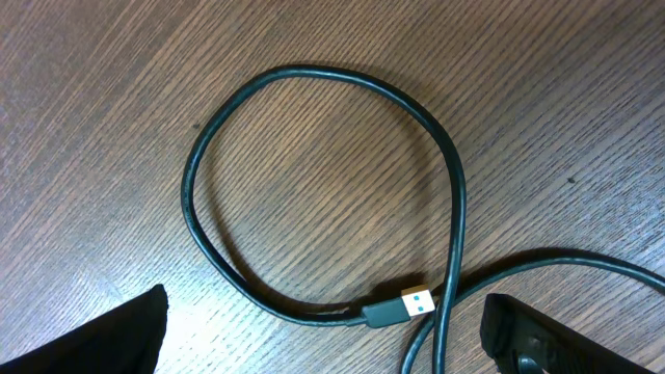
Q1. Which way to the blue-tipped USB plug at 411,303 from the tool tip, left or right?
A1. right

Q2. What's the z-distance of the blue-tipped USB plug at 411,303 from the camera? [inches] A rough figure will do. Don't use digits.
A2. six inches

